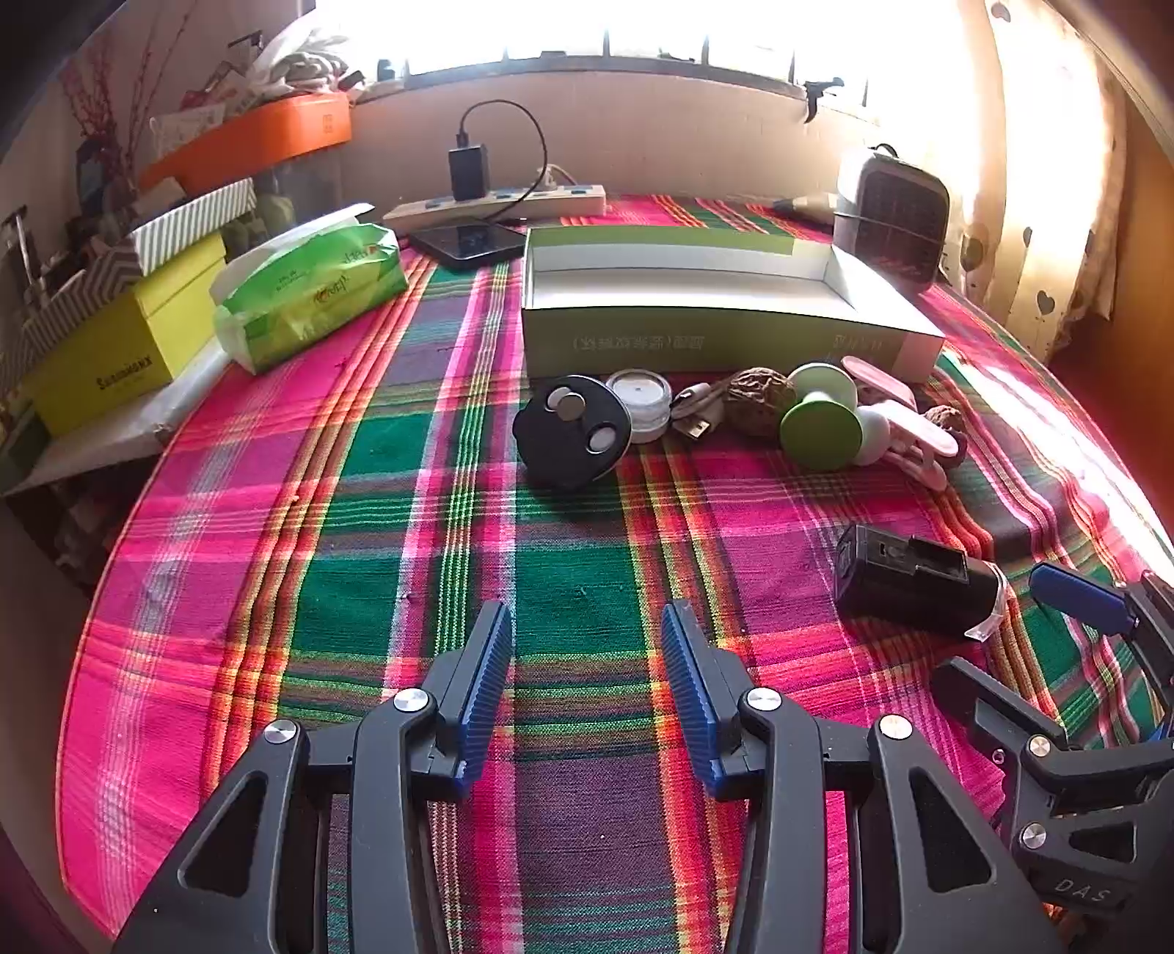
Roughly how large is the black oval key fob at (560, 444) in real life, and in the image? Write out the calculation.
Real size ≈ 4.2 cm
Opposite edges: (532, 476), (609, 390)
Size in pixels = √((609 - 532)² + (476 - 390)²) = 115 px
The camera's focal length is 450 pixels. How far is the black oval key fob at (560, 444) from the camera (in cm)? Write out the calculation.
Depth = focal length · real size / size in pixels = 450 · 4.2 / 115 = 16.4 cm
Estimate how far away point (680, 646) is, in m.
0.10
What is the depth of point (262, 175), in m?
0.30
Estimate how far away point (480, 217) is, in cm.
41.9
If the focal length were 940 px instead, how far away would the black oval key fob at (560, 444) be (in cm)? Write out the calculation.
Depth = focal length · real size / size in pixels = 940 · 4.2 / 115 = 34.3 cm
